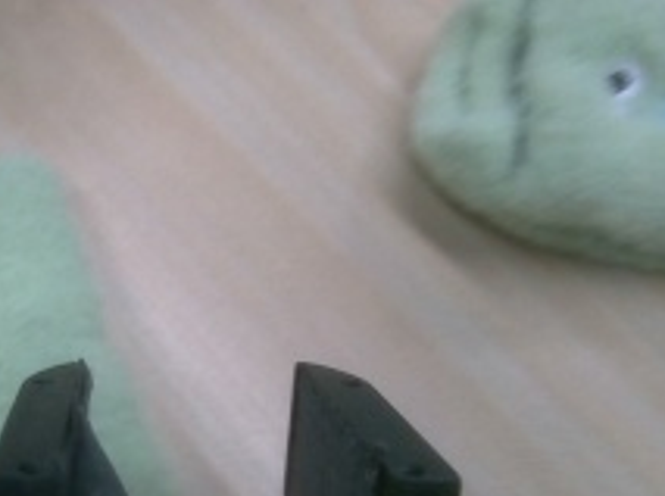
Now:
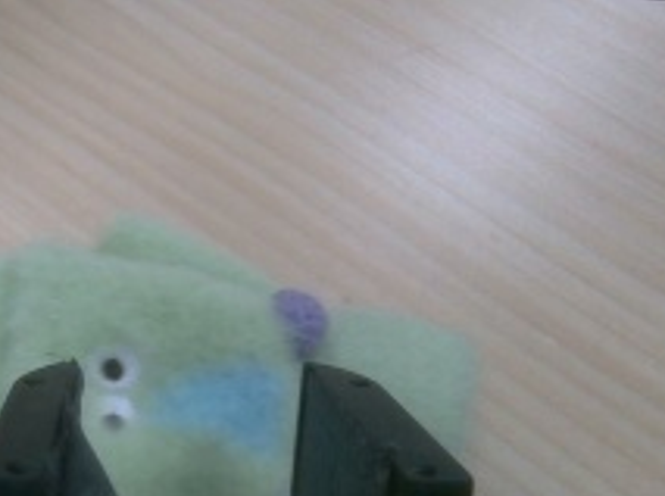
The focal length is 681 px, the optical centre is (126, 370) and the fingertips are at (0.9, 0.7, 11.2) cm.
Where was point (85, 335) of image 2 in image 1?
[606, 41]
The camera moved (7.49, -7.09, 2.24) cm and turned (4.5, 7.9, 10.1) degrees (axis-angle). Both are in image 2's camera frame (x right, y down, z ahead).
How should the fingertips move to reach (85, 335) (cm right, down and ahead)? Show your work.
Same point in image 1: (606, 41)
Lens distortion: small
Corrected for the turn = (606, 41) rotated by (-4.5, -7.9, -10.1) degrees = (412, 64)
Shift in x = 412 - 85 = 327 px
Pixels from centre = 412 - 126 = 286 px
Depth = (focal length · move right - pixels from centre · move ahead) / shift = (681 · 7.49 - 286 · 2.24) / 327 = (5100.69 - 640.64) / 327 = 4460.05 / 327 = 13.6 cm
Right of the camera = (x - centre x) · depth / focal length = (85 - 126) · 13.6 / 681 = -0.8 cm
Down from the camera = (y - centre y) · depth / focal length = (335 - 370) · 13.6 / 681 = -0.7 cm
From the fingertips = (right, down, depth) - fingertips = (-0.8, -0.7, 13.6) - (0.9, 0.7, 11.2) = (-1.7, -1.4, 2.4) cm
Between the fingers? no
